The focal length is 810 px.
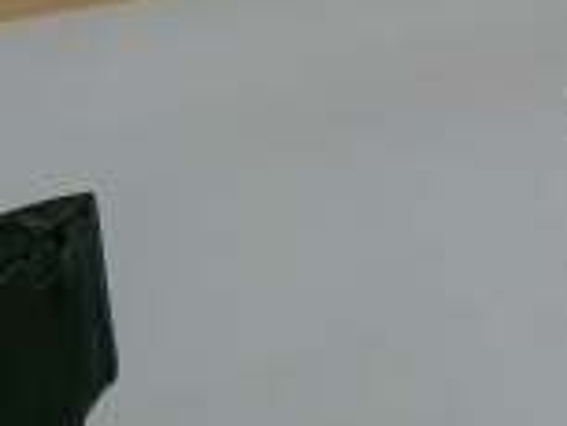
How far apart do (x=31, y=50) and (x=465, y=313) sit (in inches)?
9.80

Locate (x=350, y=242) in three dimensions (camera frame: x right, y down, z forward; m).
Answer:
(0.022, 0.009, 0.260)

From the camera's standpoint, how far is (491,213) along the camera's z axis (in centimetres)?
26.3

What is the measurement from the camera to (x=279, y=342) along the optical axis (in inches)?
9.07

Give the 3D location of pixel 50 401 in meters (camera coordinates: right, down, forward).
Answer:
(-0.022, 0.018, 0.083)

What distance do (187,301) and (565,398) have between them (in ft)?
0.371

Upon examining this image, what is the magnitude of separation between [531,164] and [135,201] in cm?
14.0

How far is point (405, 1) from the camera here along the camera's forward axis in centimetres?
39.6

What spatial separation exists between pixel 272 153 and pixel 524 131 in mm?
96

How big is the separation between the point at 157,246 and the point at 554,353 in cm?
12.9

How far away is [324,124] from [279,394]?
130 mm

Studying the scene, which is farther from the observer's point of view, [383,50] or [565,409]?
[383,50]

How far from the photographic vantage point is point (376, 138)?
30.5 cm

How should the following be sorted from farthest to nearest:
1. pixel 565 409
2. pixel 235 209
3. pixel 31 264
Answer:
1. pixel 235 209
2. pixel 565 409
3. pixel 31 264

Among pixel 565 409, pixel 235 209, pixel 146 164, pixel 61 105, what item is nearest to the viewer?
pixel 565 409

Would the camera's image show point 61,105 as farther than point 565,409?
Yes

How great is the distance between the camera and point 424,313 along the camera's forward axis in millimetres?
232

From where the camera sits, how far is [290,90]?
13.34 inches

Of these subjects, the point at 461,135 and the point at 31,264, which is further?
the point at 461,135

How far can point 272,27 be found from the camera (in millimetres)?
386

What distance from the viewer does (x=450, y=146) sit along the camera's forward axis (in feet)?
0.970

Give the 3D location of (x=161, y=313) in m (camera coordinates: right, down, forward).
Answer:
(-0.034, 0.029, 0.246)

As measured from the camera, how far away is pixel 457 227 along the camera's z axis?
0.851 ft
